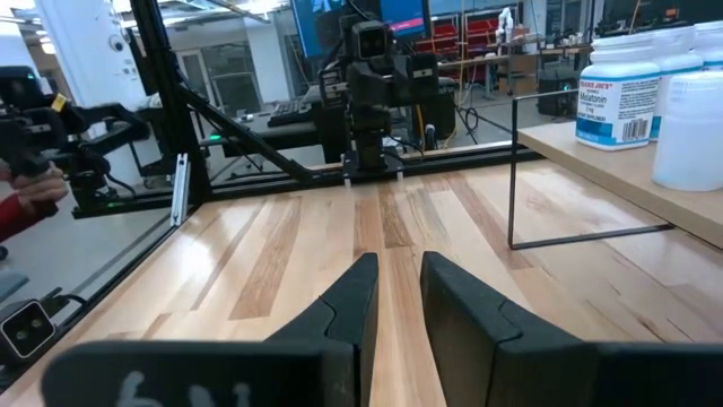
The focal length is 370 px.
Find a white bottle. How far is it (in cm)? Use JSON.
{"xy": [618, 80], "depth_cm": 27.0}
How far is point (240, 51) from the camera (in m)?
3.676
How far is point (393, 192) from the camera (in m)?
0.678
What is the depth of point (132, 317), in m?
0.419
